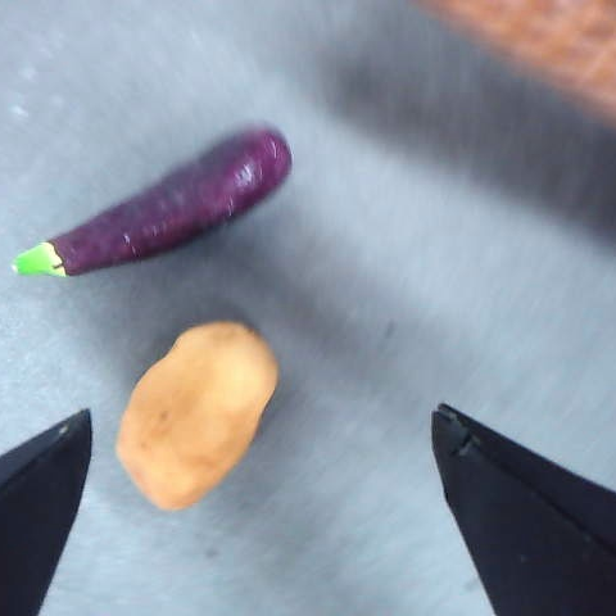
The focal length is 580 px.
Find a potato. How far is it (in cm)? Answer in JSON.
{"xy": [193, 413], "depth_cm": 26.4}
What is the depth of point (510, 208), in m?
0.30
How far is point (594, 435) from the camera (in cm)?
26.1
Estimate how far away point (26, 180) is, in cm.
40.2
